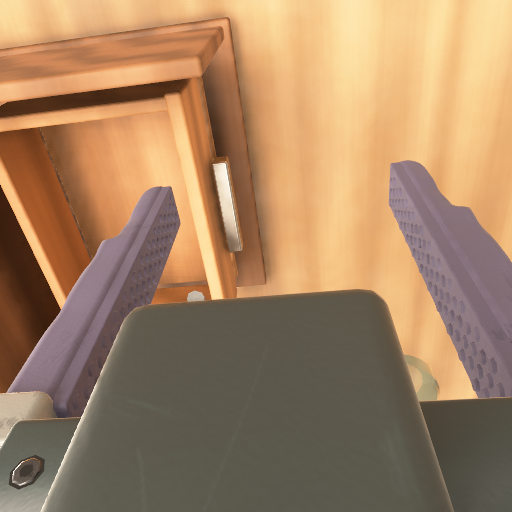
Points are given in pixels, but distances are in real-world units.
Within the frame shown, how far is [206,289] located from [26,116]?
0.585 ft

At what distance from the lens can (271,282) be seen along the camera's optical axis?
41.6 centimetres

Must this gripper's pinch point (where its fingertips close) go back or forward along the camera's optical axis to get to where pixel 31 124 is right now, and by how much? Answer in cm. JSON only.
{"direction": "forward", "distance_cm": 7.3}

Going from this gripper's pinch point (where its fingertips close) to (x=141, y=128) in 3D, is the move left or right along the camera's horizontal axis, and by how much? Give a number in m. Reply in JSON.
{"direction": "left", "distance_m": 0.089}

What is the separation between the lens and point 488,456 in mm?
54

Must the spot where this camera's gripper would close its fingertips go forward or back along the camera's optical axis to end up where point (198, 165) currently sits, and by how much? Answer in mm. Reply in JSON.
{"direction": "forward", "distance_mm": 86}

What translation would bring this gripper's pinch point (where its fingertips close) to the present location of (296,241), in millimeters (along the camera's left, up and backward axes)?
(-27, -10, -223)

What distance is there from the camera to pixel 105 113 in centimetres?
23.6

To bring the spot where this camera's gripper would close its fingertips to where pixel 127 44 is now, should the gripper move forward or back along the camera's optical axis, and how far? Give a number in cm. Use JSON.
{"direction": "forward", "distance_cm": 6.4}

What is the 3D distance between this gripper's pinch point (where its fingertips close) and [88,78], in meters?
0.090

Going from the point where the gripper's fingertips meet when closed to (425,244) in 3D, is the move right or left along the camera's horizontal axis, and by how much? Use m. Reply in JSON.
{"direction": "right", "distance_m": 0.038}

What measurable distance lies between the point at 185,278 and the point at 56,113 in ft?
0.583

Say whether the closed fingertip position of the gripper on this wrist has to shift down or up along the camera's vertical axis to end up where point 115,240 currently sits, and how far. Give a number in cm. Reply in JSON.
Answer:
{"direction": "down", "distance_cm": 1.9}

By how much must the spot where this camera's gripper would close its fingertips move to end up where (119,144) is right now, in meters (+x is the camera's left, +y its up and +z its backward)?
(0.107, 0.056, -0.147)

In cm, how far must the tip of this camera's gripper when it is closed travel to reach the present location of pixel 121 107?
11.9

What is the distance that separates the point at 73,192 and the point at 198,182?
0.136 metres

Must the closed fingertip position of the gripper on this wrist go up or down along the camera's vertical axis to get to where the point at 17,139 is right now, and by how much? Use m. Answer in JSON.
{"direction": "up", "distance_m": 0.048}

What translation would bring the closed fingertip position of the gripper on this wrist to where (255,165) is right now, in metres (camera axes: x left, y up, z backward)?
(0.010, 0.049, -0.184)

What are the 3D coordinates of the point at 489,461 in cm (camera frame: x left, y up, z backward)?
(-2.9, -2.5, -5.4)

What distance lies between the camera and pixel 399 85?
315 mm
